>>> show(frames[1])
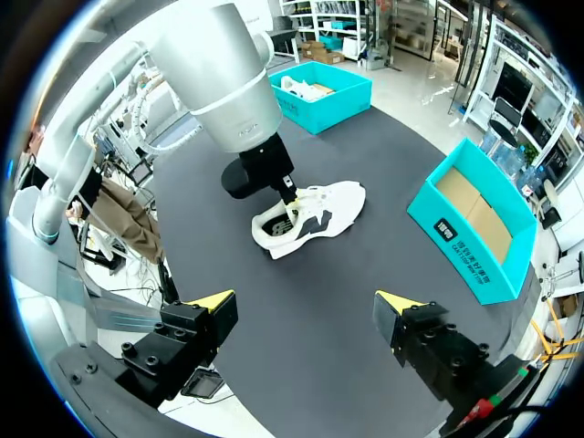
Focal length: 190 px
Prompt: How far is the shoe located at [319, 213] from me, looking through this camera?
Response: The camera is 41.9 cm from the shoe located at [319, 213].

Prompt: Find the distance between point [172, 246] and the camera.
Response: Its depth is about 52.0 cm.

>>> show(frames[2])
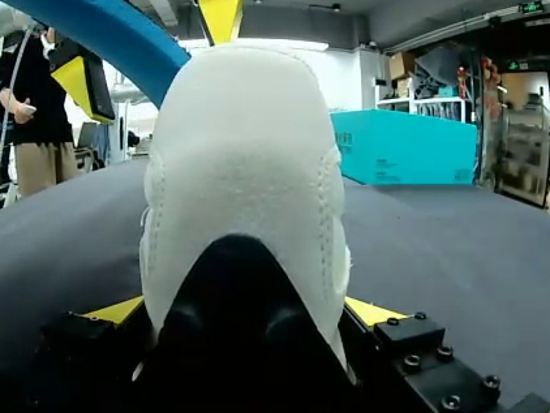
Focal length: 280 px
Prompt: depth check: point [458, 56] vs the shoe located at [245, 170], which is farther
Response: Point [458, 56] lies farther out.

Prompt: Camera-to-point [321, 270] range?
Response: Roughly 8.0 cm from the viewpoint.

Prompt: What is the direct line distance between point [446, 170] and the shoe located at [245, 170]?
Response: They're about 56.3 cm apart.

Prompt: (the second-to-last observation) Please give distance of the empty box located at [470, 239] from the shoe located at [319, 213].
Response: Roughly 34.8 cm.

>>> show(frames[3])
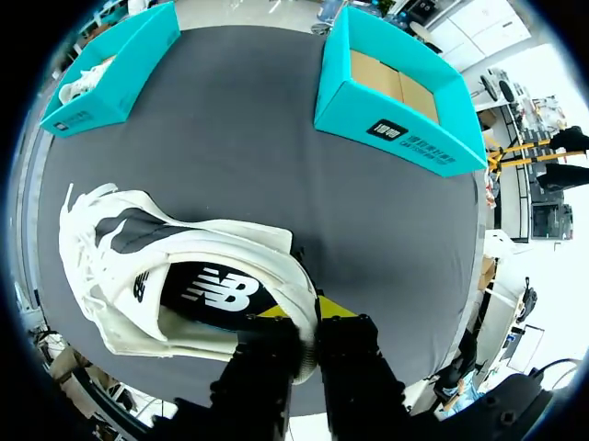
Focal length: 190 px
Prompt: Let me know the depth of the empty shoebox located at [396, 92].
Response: 36.3 cm, roughly.

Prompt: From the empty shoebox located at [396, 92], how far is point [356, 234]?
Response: Roughly 37.7 cm.

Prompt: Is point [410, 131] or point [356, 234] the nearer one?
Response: Point [410, 131] is the nearer one.

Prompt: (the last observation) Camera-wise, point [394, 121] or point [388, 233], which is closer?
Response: It's point [394, 121].

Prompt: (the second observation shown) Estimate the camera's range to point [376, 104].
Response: 478.8 cm, roughly.

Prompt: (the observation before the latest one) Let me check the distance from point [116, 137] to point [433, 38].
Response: Around 466.3 cm.

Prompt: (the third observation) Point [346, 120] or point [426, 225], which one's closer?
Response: That would be point [346, 120].

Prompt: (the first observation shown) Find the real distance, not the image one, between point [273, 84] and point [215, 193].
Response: Looks like 56.4 cm.

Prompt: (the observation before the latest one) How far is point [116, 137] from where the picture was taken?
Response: Point [116, 137] sits about 190.9 cm away.

